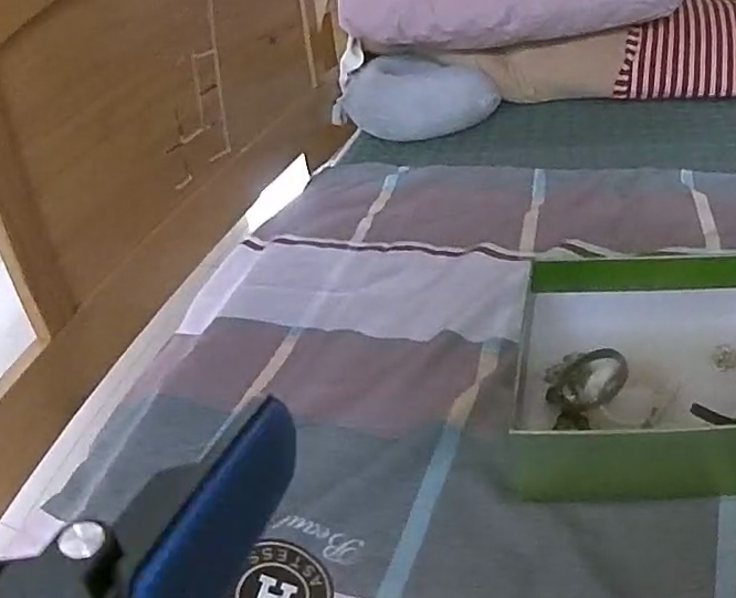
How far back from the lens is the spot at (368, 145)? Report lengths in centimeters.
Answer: 103.4 cm
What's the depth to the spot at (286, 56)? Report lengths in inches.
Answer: 35.8 in
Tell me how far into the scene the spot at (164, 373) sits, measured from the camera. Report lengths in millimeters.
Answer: 647 mm
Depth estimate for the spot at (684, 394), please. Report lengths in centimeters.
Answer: 48.4 cm
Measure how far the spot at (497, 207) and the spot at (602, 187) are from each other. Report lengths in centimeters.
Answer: 13.5 cm
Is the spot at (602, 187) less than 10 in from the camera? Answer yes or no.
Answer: No
